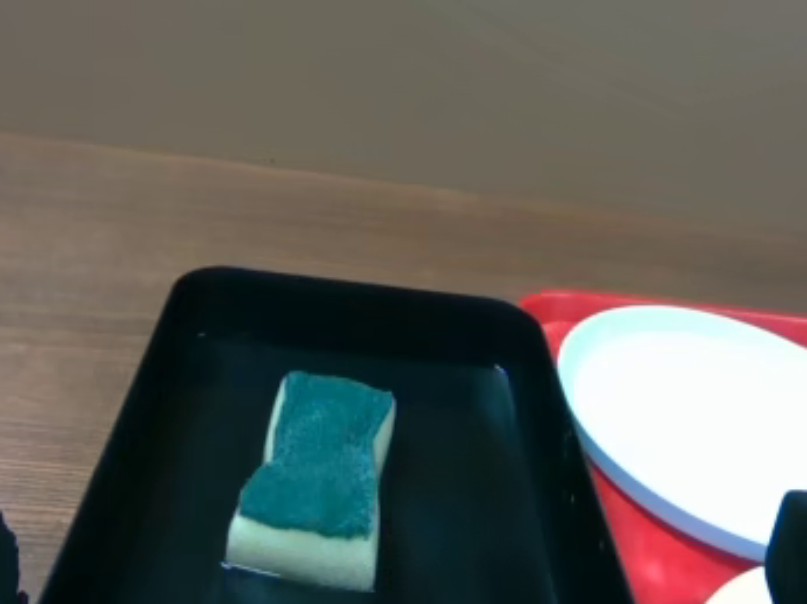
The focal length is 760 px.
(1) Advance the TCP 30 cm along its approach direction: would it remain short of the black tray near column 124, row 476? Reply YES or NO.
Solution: NO
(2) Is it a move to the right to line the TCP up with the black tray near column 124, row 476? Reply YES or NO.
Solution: NO
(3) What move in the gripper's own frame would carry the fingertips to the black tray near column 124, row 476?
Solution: 10.2 cm left, 12.6 cm down and 15.2 cm forward
